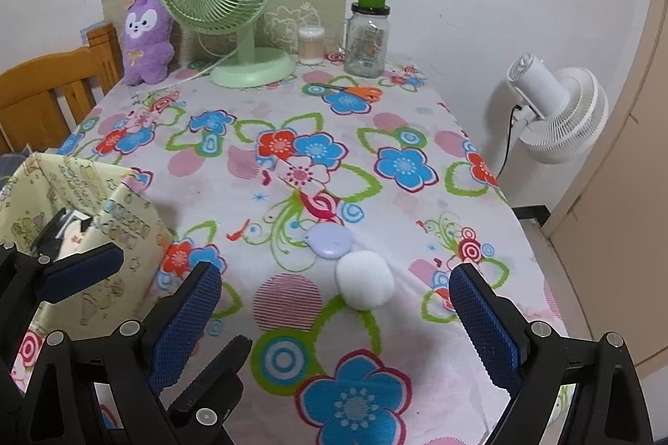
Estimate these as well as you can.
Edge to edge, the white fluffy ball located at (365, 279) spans 1.8 inches.
